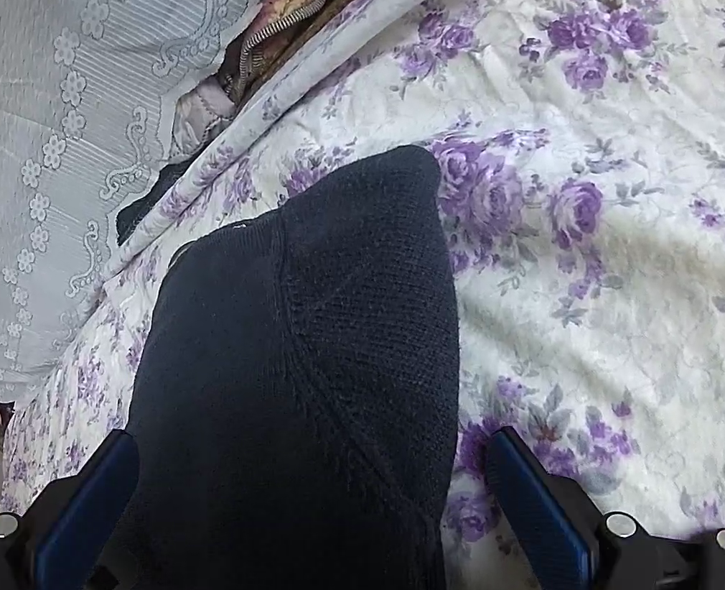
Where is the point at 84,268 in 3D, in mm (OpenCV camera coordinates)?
(-463, -48, 630)

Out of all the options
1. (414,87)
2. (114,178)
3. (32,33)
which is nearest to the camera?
(414,87)

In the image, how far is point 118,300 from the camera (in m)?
0.449

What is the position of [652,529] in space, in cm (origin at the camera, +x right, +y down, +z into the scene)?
(6.4, 4.8, 6.9)

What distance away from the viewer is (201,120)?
1.545 ft

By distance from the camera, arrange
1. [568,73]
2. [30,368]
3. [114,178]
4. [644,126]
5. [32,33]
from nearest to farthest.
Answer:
[644,126]
[568,73]
[32,33]
[114,178]
[30,368]

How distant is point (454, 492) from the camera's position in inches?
4.43

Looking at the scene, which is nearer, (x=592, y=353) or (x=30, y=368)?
(x=592, y=353)

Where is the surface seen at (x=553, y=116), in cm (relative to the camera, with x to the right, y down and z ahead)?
(6.8, -6.2, 13.5)

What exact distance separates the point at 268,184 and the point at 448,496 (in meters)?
0.199

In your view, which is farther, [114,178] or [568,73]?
[114,178]

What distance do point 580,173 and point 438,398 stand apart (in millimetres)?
80

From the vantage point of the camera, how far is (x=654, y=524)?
6.9 centimetres

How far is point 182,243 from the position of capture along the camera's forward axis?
12.98 inches

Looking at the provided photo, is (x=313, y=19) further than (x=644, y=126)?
Yes

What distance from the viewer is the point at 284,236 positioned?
0.554 feet

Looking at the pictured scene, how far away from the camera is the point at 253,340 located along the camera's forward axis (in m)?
0.150

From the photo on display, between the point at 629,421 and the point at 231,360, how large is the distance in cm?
12.8

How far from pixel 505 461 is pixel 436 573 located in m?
0.036

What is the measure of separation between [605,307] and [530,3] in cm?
12.9

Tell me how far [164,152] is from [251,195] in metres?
0.319

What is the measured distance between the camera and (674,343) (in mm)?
84

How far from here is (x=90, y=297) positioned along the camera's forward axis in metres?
0.586
